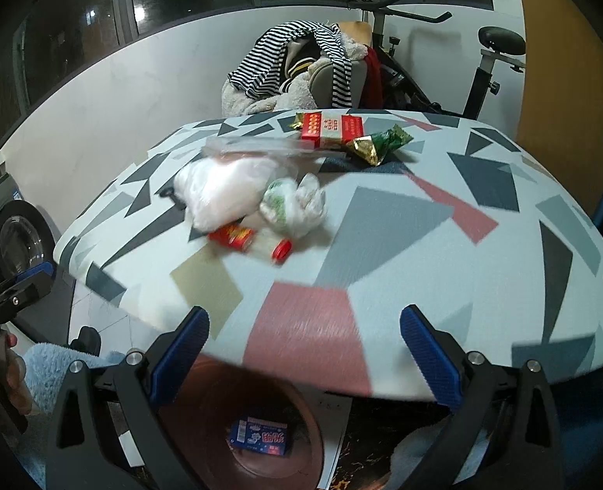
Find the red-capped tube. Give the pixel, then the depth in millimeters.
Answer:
(251, 240), 207 millimeters

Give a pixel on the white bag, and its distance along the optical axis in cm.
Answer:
(224, 191), 19.2 cm

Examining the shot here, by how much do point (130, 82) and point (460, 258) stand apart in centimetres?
132.3

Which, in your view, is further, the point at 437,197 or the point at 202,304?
the point at 437,197

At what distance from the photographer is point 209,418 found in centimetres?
34.6

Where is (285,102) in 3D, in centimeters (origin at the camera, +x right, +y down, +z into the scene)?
(-5.3, -47.0, 69.3)

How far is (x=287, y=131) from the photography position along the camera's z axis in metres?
0.431

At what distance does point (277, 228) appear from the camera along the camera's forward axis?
0.199 m

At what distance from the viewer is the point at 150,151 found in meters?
0.541

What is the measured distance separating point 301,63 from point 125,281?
0.841m

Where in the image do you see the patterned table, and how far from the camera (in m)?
[441,265], 0.162 m

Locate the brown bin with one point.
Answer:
(301,421)

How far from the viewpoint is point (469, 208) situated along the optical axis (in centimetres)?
20.2

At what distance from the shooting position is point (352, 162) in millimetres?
296

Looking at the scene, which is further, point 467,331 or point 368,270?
point 368,270

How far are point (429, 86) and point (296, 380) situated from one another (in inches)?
56.55

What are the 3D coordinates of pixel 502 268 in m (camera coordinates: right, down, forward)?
(0.166, 0.020, 0.146)

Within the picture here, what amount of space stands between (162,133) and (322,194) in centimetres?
116.5

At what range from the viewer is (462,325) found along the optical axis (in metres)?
0.126

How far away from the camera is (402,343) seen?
0.129 metres
